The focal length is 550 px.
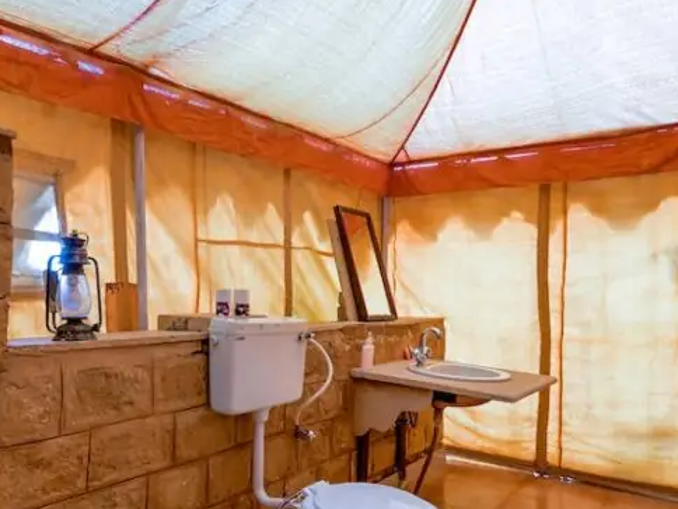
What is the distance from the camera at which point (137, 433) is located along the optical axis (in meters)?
1.59

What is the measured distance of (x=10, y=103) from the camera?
1.86 meters

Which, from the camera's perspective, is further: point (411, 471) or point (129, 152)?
point (411, 471)

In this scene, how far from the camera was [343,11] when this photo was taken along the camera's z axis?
7.90 ft

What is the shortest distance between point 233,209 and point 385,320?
1039 mm

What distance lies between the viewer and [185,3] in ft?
6.51

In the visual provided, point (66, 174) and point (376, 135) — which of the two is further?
point (376, 135)

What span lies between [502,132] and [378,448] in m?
1.95

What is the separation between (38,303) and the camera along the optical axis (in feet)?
6.31

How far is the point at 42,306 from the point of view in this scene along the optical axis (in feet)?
6.39

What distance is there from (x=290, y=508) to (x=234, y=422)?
367 millimetres

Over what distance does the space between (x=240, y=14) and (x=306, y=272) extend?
4.99 ft

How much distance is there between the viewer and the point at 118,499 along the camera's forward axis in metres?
1.52

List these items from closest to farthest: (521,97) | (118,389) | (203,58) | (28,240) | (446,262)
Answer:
(118,389) < (28,240) < (203,58) < (521,97) < (446,262)

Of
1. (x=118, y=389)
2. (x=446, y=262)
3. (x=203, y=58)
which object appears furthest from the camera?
(x=446, y=262)

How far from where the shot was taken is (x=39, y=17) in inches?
70.3

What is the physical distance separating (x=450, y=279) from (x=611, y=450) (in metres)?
1.34

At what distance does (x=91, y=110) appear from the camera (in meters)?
2.00

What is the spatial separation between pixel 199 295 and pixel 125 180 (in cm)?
64

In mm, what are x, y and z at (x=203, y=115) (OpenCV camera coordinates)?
(-631, -617, 2449)

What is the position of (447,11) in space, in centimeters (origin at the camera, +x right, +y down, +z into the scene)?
(47, -113, 278)

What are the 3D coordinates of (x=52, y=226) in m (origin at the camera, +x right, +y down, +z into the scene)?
(-1.13, -0.11, 2.00)

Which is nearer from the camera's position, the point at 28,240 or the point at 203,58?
the point at 28,240
